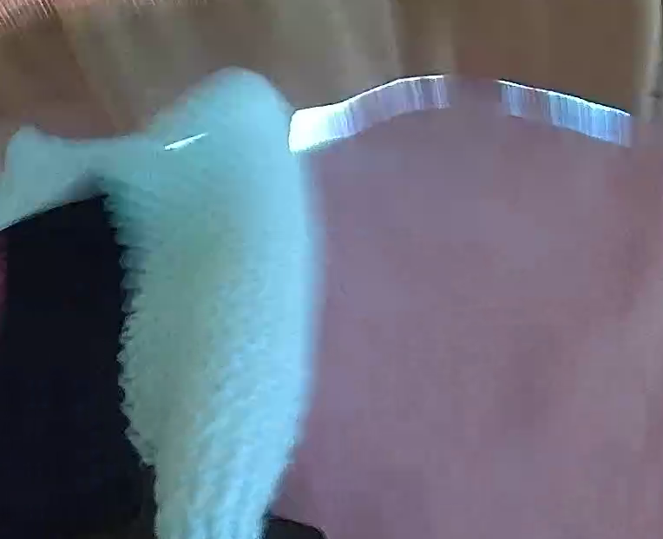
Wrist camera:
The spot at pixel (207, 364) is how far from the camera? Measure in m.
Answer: 0.107
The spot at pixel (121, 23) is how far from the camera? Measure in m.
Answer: 0.196
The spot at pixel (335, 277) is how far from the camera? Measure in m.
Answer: 0.159
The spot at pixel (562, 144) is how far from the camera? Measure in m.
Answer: 0.195
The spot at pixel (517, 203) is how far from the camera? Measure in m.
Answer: 0.173
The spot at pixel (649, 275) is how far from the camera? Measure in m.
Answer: 0.145
